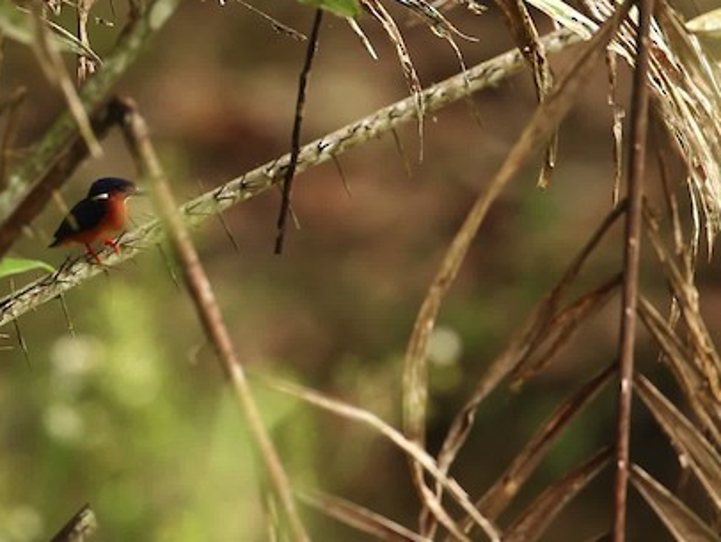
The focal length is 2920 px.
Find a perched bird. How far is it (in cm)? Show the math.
Pixel: (96, 215)
Endpoints: (57, 246), (130, 182)
Apparent size = sqrt((130 - 57)**2 + (246 - 182)**2) = 97 px
Physical size ~ 12.8 cm
Depth = focal length * physical size / apparent size = 2920 * 12.8 / 97 = 385.3 cm
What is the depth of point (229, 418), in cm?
250.6
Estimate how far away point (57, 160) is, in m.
2.496
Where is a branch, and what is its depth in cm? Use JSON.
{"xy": [235, 196], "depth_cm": 319.9}
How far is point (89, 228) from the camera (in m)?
3.841
